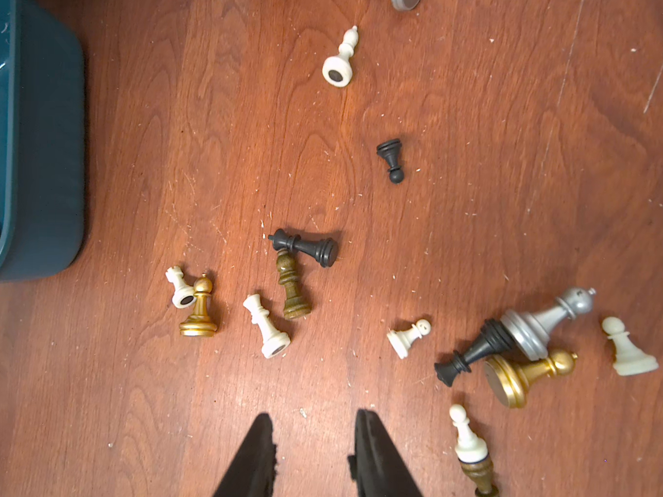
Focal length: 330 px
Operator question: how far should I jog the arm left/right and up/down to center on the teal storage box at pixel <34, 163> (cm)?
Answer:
left by 21.5 cm and up by 3.1 cm
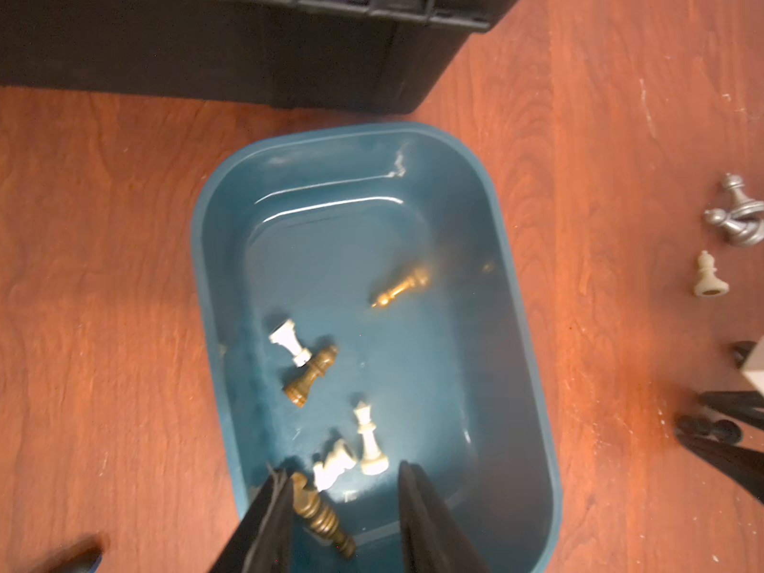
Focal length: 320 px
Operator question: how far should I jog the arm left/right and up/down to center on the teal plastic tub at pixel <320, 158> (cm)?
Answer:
left by 1.8 cm and up by 6.8 cm
